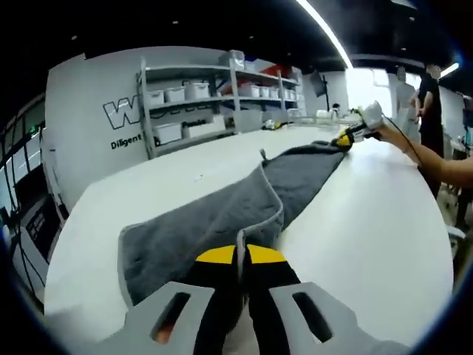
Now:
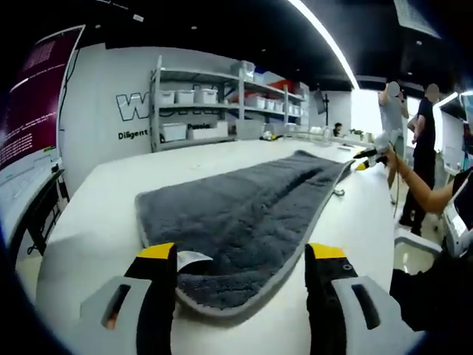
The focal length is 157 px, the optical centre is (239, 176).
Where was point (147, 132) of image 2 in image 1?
[141, 137]
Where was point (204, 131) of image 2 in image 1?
[200, 127]
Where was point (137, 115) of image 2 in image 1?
[128, 120]
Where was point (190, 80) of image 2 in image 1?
[178, 76]
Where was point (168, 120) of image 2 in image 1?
[161, 122]
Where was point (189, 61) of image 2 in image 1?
[175, 57]
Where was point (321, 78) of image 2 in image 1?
[316, 61]
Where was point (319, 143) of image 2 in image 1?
[327, 128]
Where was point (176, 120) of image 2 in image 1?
[169, 120]
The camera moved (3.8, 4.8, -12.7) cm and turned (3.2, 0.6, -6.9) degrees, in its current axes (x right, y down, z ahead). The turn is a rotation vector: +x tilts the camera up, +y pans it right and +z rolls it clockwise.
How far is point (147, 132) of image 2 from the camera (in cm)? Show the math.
Match in image 1: (141, 137)
Lens distortion: too large to triangulate
Estimated depth ≈ 223.5 cm
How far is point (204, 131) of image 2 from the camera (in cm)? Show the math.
Match in image 1: (200, 127)
Lens distortion: small
Without the rotation = (200, 127) rotated by (-3.2, -0.6, 6.9) degrees = (204, 132)
Disparity in y = 132 − 131 = 1 px, too small to triangulate
Estimated depth ≈ 250.2 cm
